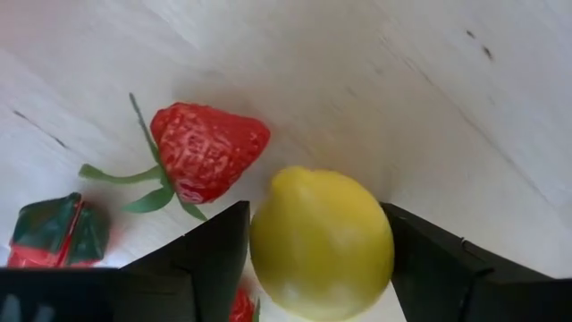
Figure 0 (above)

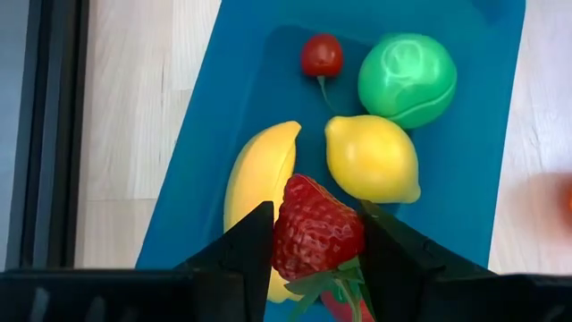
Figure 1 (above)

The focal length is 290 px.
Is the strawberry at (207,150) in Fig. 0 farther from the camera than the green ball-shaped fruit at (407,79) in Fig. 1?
No.

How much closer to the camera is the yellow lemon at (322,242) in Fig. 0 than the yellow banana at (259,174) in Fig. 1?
2.5 inches.

